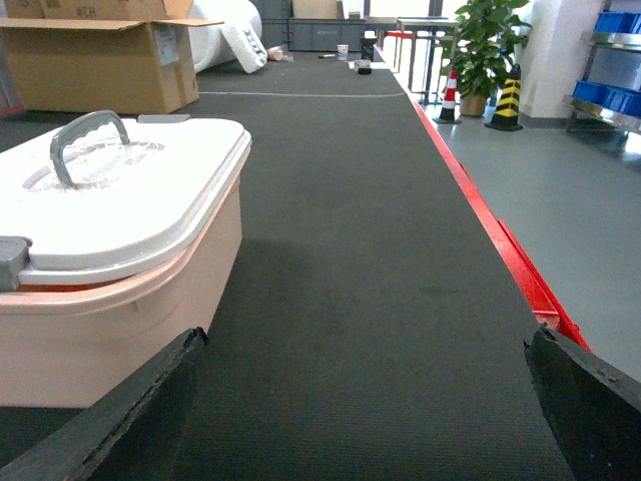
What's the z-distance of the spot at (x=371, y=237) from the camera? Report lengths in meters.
It's roughly 0.595 meters from the lens.
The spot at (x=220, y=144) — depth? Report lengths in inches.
The camera is 16.9 inches from the spot at (x=220, y=144).
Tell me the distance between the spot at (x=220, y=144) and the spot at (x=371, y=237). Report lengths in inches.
Estimated: 10.3 inches.
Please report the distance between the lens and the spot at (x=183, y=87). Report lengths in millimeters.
Roughly 1306 millimeters from the viewpoint.
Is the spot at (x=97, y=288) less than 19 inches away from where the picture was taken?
Yes.
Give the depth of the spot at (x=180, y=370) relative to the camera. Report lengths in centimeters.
It's about 8.9 centimeters away.
